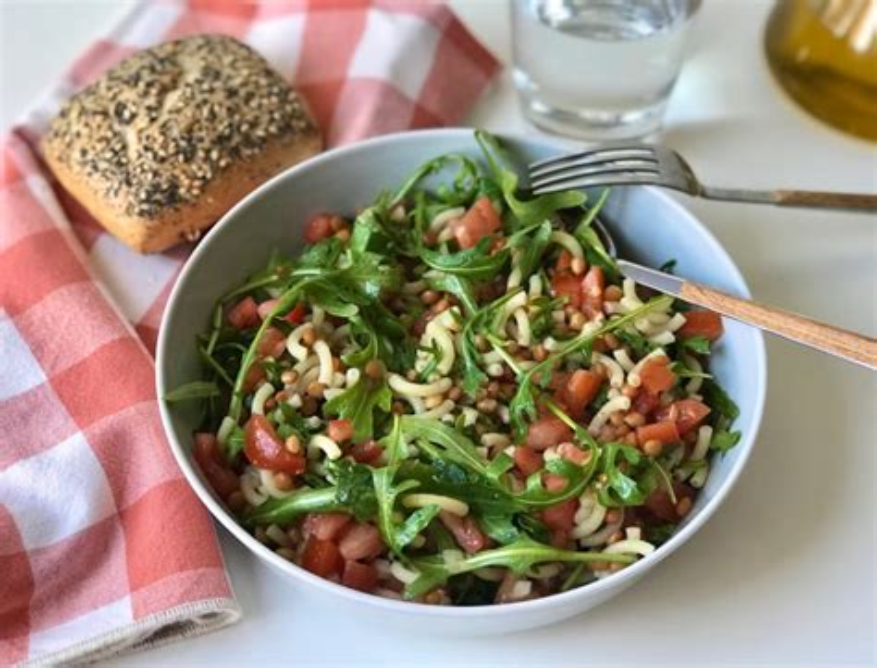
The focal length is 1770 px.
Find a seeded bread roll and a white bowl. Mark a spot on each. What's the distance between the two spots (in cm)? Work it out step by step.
Seeded bread roll: pixel (176, 139), depth ≈ 72.2 cm
White bowl: pixel (361, 185), depth ≈ 71.1 cm
Difference in the image plane ≈ 7.8 cm
Depth difference = 72.2 − 71.1 = 1.1 cm
Straight-line distance = √(difference in the image plane² + depth difference²) = √(7.8² + 1.1²) = 7.9 cm
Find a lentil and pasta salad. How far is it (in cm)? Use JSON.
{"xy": [459, 398], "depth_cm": 64.3}
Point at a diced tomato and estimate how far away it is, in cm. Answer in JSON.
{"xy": [215, 465], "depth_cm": 63.2}
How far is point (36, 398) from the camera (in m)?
0.658
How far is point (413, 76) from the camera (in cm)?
78.2
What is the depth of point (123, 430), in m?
0.646
